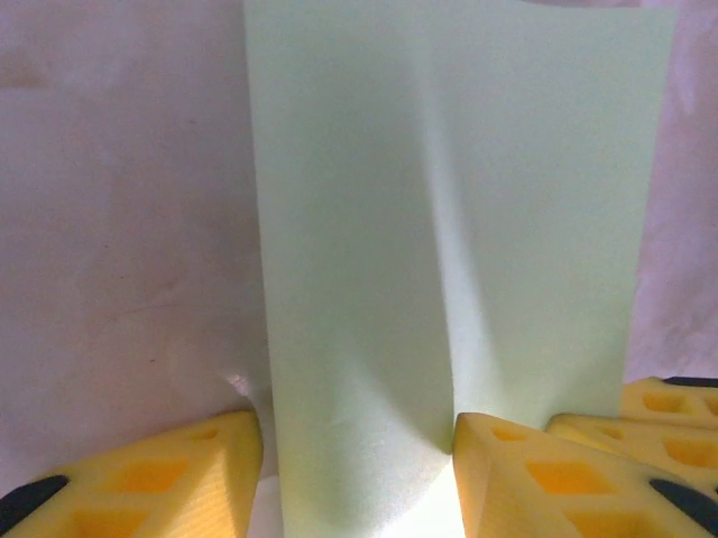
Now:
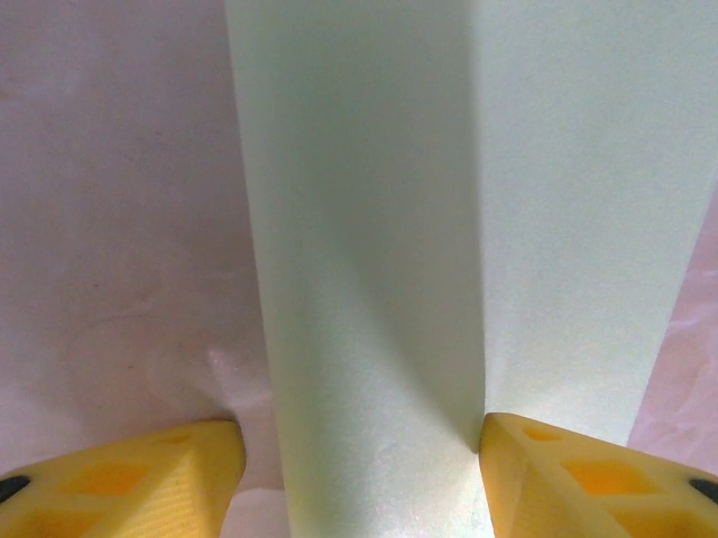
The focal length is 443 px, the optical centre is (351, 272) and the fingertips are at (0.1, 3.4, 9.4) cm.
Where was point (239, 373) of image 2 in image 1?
[256, 358]
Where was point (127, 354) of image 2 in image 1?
[150, 347]
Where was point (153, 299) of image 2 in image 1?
[177, 289]
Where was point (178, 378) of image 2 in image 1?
[199, 369]
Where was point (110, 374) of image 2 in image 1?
[132, 369]
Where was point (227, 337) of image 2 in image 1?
[247, 322]
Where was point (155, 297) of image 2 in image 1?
[179, 287]
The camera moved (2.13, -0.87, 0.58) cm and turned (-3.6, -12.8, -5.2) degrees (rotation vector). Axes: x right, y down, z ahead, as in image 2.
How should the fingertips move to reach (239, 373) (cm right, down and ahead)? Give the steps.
Same point in image 1: (256, 358)
Lens distortion: small
Without the rotation = (256, 358) rotated by (3.6, 12.8, 5.2) degrees = (351, 323)
Disparity in x = 351 - 239 = 112 px
Pixels from centre = 351 - 351 = 0 px
Depth = (focal length * move right - pixels from centre * move ahead) / disparity = (443 * 2.13 - 0 * 0.58) / 112 = (943.59 - 0) / 112 = 943.59 / 112 = 8.4 cm
Right of the camera = (x - centre x) * depth / focal length = (239 - 351) * 8.4 / 443 = -2.1 cm
Down from the camera = (y - centre y) * depth / focal length = (373 - 272) * 8.4 / 443 = 1.9 cm
From the fingertips = (right, down, depth) - fingertips = (-2.1, 1.9, 8.4) - (0.1, 3.4, 9.4) = (-2.2, -1.5, -1.0) cm
Between the fingers? maybe
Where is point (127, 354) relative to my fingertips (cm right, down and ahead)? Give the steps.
Same point in image 1: (150, 347)
Lens distortion: small
Without the rotation = (150, 347) rotated by (3.6, 12.8, 5.2) degrees = (257, 302)
Disparity in x = 257 - 127 = 130 px
Pixels from centre = 257 - 351 = -94 px
Depth = (focal length * move right - pixels from centre * move ahead) / disparity = (443 * 2.13 - (-94) * 0.58) / 130 = (943.59 - (-54.52)) / 130 = 998.11 / 130 = 7.7 cm
Right of the camera = (x - centre x) * depth / focal length = (127 - 351) * 7.7 / 443 = -3.9 cm
Down from the camera = (y - centre y) * depth / focal length = (354 - 272) * 7.7 / 443 = 1.4 cm
From the fingertips = (right, down, depth) - fingertips = (-3.9, 1.4, 7.7) - (0.1, 3.4, 9.4) = (-4.0, -2.0, -1.7) cm
Between the fingers? no
